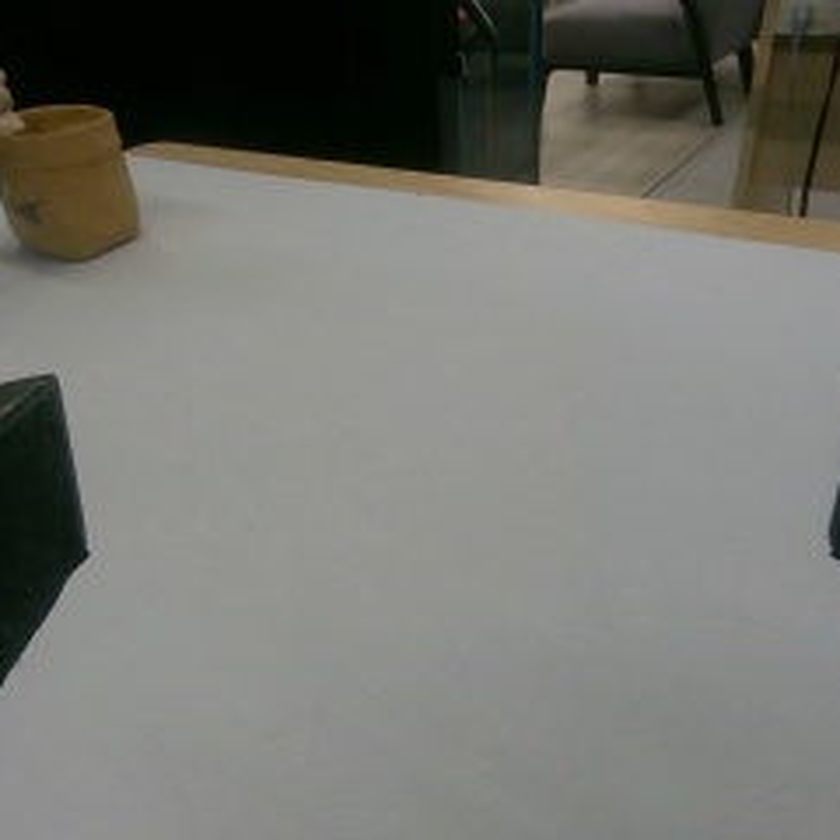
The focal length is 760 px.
Question: What's the depth to the tan cup, in centimetres? Round it.
Answer: 44 centimeters.

Question: Estimate the tan cup's real width, not how big it looks in the image. [centimetres] Round it.
Answer: 8 centimeters.

